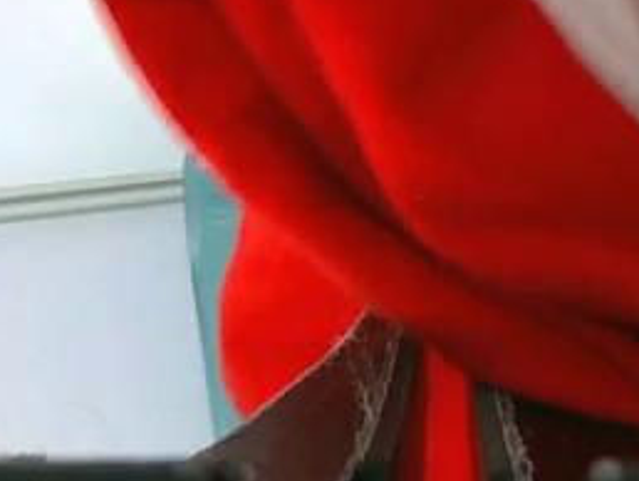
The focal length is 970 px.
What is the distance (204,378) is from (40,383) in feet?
0.519

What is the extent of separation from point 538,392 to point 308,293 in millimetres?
58

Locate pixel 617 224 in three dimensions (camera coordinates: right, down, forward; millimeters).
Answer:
(30, -2, 96)

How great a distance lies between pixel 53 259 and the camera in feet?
3.458

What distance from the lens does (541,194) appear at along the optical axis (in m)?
0.096

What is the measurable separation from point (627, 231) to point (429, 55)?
1.11 inches

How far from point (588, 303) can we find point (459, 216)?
16mm

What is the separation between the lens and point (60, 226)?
1.063 meters

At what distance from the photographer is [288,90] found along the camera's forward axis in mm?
113

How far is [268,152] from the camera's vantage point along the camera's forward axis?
0.375ft

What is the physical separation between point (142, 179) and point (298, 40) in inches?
38.29

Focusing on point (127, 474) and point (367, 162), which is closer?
point (127, 474)

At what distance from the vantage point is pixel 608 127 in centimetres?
9.6

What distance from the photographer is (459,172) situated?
0.318 ft

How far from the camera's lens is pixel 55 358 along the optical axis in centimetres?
103.2

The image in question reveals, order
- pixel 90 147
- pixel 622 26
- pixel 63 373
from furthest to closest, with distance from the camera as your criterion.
1. pixel 63 373
2. pixel 90 147
3. pixel 622 26

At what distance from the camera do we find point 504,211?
3.81 inches

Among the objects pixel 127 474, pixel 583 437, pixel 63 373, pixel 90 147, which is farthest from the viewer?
pixel 63 373

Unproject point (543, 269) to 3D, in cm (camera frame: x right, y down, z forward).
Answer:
(2.3, 0.3, 9.6)

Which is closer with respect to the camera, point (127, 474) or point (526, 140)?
point (127, 474)

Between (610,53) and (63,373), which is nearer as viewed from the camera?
(610,53)

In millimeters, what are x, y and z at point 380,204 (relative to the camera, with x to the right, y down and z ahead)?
(7, -4, 109)

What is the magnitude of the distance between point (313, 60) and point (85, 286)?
0.975m
